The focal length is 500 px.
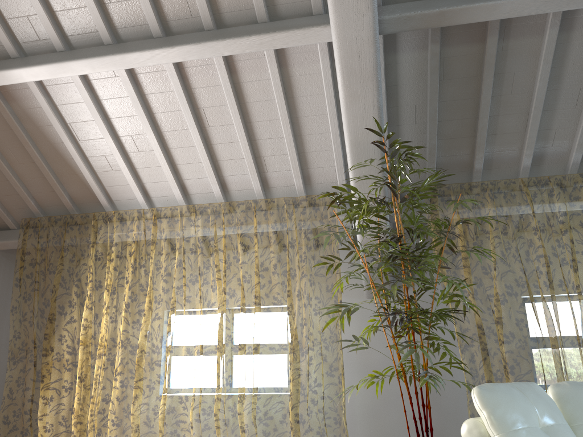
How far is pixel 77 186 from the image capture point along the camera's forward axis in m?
5.37

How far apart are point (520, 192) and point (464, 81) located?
21.7ft

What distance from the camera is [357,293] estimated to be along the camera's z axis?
5.53 meters

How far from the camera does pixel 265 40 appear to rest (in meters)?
3.76

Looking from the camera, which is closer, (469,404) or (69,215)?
(469,404)

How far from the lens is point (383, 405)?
5139 millimetres

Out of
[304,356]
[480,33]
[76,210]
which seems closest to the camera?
[480,33]

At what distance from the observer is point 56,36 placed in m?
4.06

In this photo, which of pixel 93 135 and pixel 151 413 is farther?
pixel 151 413

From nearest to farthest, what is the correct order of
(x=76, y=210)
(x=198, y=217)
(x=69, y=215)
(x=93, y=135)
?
(x=93, y=135) < (x=76, y=210) < (x=198, y=217) < (x=69, y=215)

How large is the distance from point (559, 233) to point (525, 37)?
6850 mm

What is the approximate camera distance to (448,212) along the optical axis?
10.8 m

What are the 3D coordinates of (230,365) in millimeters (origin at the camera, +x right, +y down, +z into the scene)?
(-1505, 3638, 12529)

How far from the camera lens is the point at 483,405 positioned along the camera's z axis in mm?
2120

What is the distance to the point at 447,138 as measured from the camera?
4.60m

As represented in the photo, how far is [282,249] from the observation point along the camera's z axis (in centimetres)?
1287

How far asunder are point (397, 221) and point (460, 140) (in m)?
1.54

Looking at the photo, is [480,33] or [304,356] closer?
[480,33]

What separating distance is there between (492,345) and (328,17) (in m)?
8.13

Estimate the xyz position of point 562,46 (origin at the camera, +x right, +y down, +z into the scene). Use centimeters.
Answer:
(209, -133, 390)

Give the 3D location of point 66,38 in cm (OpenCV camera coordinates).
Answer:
(-185, -148, 414)

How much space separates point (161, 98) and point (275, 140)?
1.09 m

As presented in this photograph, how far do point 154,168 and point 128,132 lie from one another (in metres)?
0.46
